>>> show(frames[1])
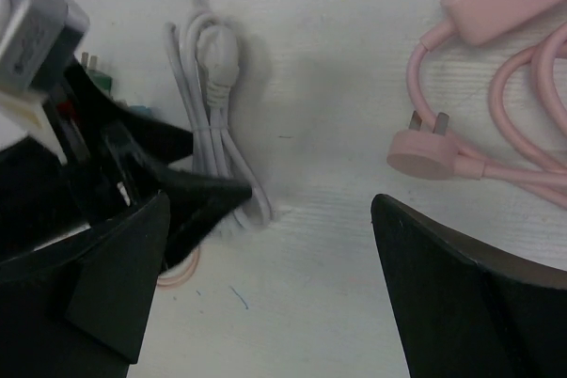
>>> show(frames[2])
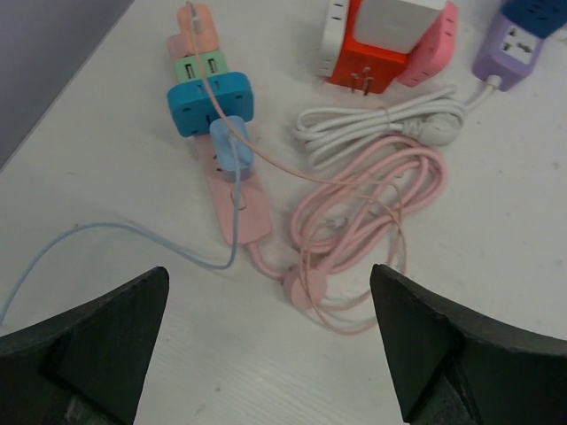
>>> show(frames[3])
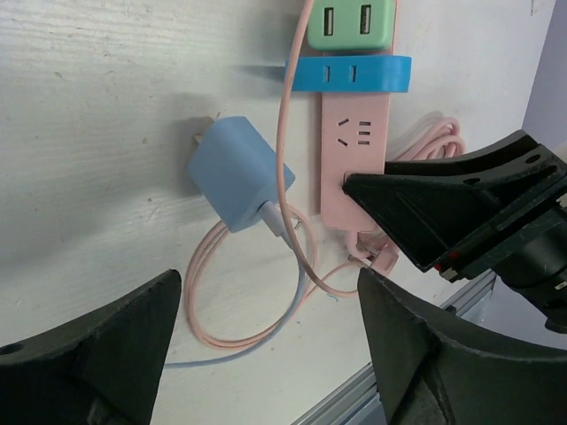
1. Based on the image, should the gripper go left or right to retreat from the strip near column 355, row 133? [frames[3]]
left
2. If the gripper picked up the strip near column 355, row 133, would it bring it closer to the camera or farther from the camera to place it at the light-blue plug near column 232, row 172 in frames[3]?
closer
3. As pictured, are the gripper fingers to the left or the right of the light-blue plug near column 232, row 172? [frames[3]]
right
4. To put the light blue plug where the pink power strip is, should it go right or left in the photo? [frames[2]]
right
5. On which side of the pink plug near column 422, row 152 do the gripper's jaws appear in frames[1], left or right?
left
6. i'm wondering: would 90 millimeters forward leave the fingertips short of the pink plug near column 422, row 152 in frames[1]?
no
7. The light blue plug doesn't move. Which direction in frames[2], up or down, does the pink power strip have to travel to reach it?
down
